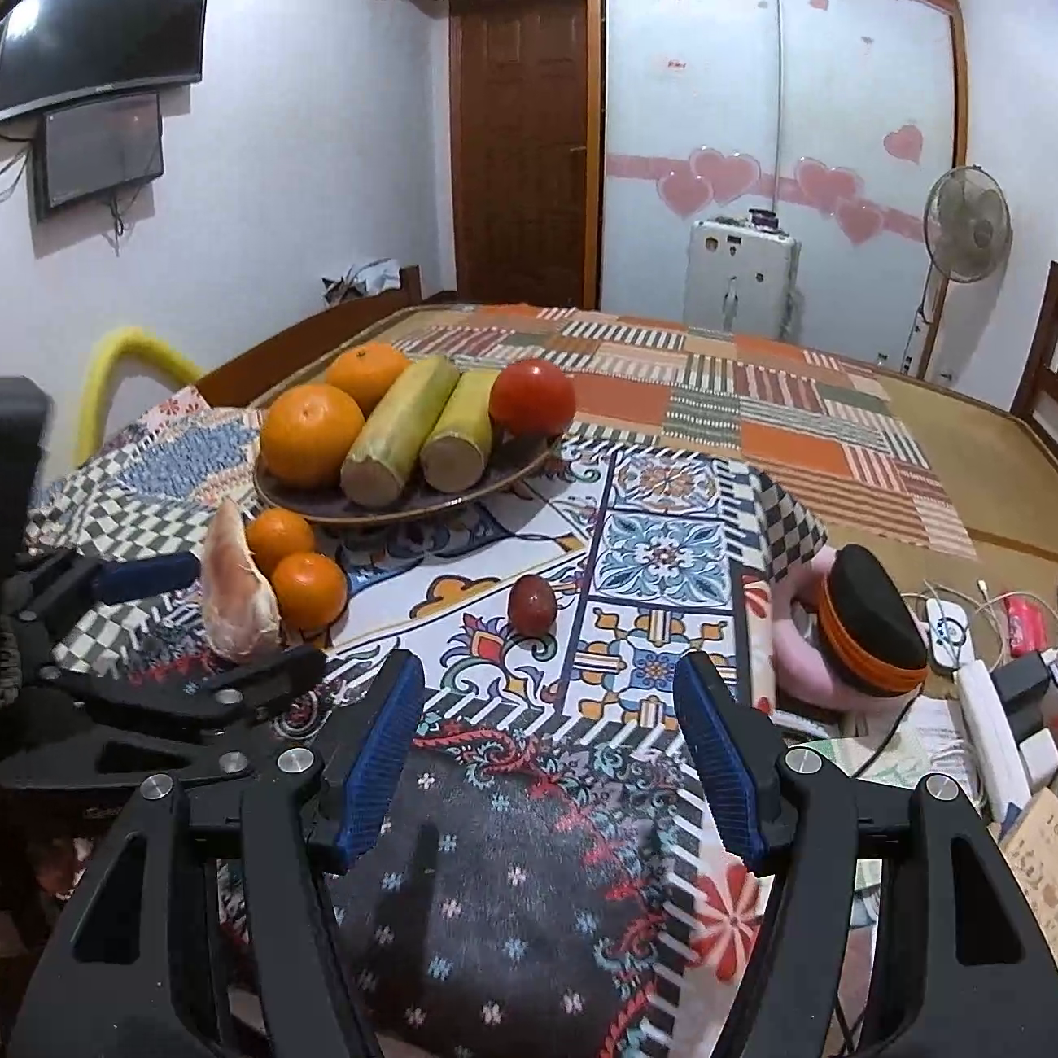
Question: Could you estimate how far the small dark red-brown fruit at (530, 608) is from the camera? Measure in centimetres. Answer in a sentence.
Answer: The camera sees the small dark red-brown fruit at (530, 608) at a depth of 19.9 centimetres.

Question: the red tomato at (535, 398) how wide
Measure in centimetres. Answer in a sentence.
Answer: Measured across, the red tomato at (535, 398) comes to 4.7 centimetres.

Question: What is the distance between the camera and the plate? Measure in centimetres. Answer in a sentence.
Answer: The z-distance from the camera to the plate is 27.9 centimetres.

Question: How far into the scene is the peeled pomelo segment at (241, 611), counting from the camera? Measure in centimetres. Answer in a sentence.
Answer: The z-distance from the camera to the peeled pomelo segment at (241, 611) is 16.2 centimetres.

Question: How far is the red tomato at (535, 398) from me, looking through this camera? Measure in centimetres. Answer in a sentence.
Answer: The camera depth at the red tomato at (535, 398) is 26.0 centimetres.

